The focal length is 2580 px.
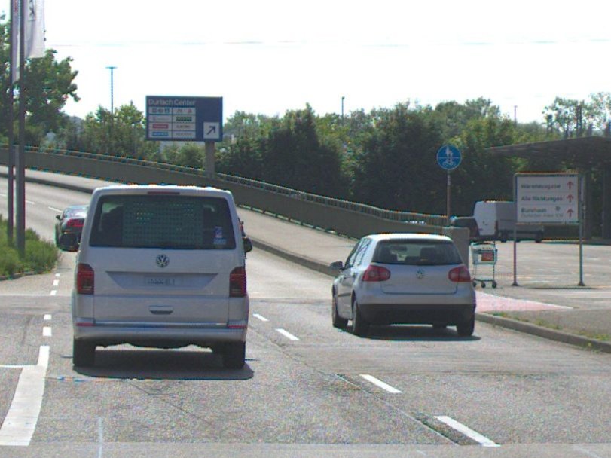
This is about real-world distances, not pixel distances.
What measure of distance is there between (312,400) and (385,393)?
1.21 meters

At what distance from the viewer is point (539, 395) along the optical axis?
22692mm

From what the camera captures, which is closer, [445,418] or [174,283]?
[445,418]

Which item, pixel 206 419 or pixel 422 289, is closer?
pixel 206 419

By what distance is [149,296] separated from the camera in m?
26.2

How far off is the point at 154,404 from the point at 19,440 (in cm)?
325

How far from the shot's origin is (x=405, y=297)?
1403 inches

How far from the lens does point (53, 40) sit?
78250mm

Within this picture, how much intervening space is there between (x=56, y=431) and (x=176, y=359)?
9426 mm

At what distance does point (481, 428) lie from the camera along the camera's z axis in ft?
62.1

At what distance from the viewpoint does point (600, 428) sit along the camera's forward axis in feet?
62.4

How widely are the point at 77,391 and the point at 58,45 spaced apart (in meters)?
56.6

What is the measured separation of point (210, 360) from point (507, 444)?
1008 centimetres

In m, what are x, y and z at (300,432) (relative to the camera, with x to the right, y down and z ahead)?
(-0.03, 1.44, 18.35)

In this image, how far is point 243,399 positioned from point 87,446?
4.65 metres

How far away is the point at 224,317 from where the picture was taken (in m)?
26.2

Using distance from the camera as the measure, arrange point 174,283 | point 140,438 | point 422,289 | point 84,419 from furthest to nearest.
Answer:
point 422,289, point 174,283, point 84,419, point 140,438

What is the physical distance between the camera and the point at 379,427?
18.8 meters

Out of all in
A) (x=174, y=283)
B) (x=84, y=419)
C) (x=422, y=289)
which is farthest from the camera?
(x=422, y=289)

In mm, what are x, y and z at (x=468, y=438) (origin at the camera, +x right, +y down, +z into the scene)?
(1147, 1465, 18194)

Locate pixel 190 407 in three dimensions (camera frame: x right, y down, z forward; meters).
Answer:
(-0.92, 1.41, 20.47)

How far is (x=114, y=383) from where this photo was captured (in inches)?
918
